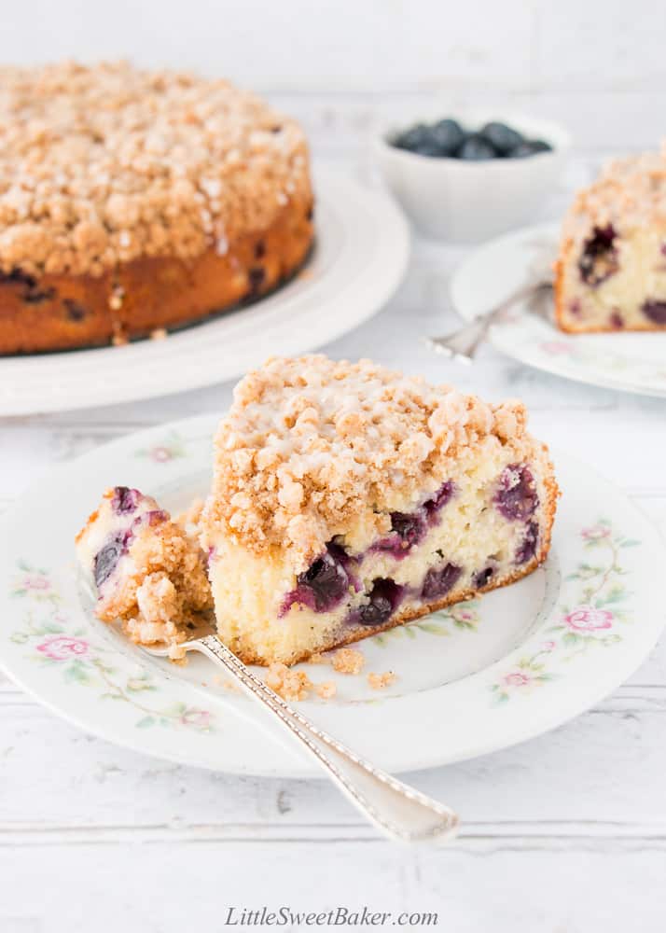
**Exceeds 2.7 inches in width: the white ceramic bowl at pixel <473, 183>? (Y/N)**
Y.

**Checking: how far is the white ceramic bowl at pixel <473, 183> from my camera right now?**
It's roughly 36.4 inches from the lens.

